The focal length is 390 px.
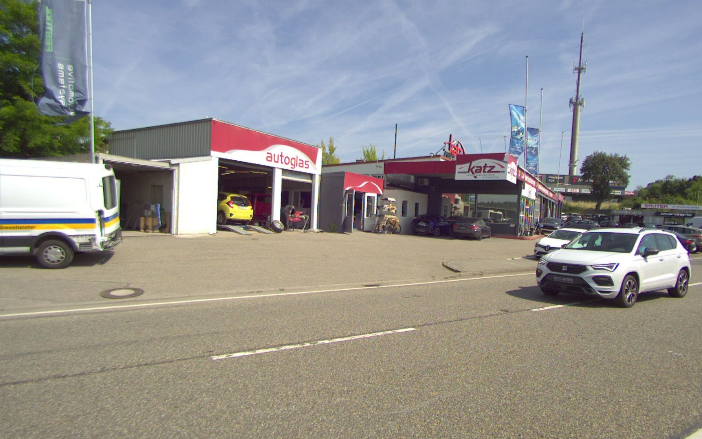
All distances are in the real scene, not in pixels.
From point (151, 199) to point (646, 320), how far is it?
55.3ft

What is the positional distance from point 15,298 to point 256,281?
14.7 ft

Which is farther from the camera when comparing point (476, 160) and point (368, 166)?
point (368, 166)

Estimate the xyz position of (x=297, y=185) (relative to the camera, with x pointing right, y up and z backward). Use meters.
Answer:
(-3.37, 2.05, -24.28)

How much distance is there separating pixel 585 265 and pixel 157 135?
60.2 ft

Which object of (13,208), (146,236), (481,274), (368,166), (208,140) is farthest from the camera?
(368,166)

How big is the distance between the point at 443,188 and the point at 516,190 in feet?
17.2

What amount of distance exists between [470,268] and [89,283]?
34.3 ft

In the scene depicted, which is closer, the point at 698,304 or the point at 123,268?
the point at 698,304

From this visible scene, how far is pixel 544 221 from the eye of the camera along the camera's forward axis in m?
33.8

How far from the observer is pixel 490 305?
7.62 m

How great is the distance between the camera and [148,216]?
51.0 ft

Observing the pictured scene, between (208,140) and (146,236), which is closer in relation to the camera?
(146,236)

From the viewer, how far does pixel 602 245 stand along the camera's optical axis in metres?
10.6

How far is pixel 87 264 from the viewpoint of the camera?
954 cm

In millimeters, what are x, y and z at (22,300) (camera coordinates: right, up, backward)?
(-5892, -1405, -6823)

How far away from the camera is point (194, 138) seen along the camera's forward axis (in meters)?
17.2

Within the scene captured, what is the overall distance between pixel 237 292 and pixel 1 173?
6.05 m

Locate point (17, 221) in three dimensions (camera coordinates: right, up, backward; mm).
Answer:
(-7734, -55, -8845)

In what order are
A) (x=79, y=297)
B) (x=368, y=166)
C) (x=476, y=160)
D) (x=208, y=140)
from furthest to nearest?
(x=368, y=166)
(x=476, y=160)
(x=208, y=140)
(x=79, y=297)

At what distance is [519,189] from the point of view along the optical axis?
27.4 meters

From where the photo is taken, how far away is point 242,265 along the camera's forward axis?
1085 centimetres

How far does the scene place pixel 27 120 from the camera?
18395 mm
